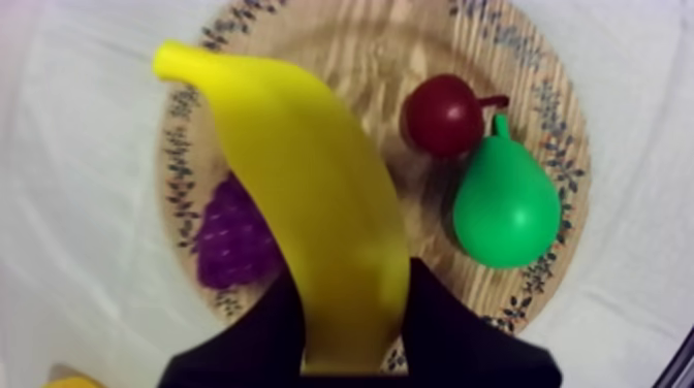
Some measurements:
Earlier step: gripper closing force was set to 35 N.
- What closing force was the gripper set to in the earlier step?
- 35 N
- What is the depth value of the point at <81, 267>? Report lengths in cm. A rough figure will do. Spell it out.
- Thirty-five centimetres
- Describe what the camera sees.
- The camera looks down at a round, wood-patterned plate or board with a leafy border, resting on a white cloth. Toy-like fruit is on or above it, and a yellow banana shape sits between the dark gripper fingers at the bottom.
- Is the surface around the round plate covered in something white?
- Yes, a white cloth.
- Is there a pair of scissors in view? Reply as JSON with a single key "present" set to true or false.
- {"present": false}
- Say the depth of the small red fruit seen at <444, 112>. Report lengths in cm. A rough figure will do. Spell it out.
- Twenty-three centimetres
